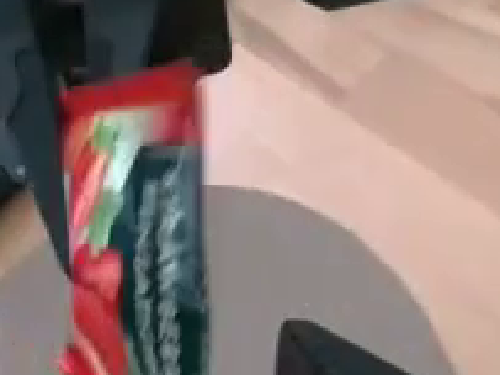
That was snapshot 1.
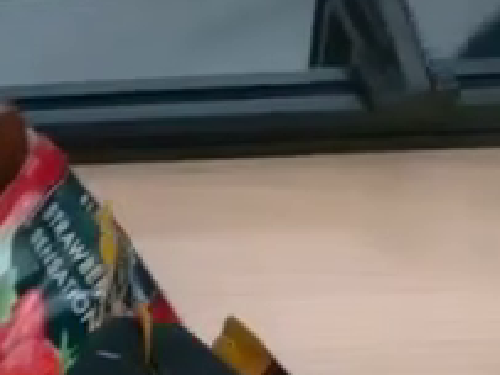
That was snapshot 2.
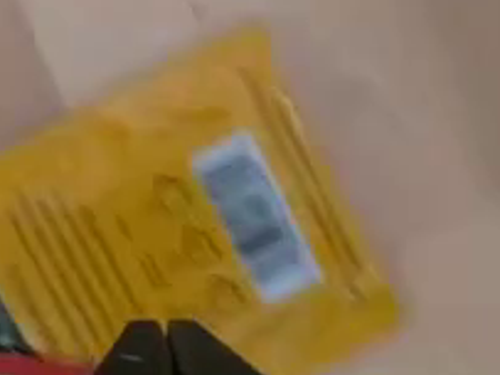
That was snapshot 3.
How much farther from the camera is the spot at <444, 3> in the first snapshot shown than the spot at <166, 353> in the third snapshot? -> 44.1 centimeters
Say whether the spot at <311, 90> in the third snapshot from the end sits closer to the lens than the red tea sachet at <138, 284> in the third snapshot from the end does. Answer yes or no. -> no
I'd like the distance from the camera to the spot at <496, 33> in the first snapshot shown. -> approx. 50.6 centimeters
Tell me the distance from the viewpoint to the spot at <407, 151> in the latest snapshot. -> approx. 15.9 centimeters
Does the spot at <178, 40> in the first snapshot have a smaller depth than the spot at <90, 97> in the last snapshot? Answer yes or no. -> no
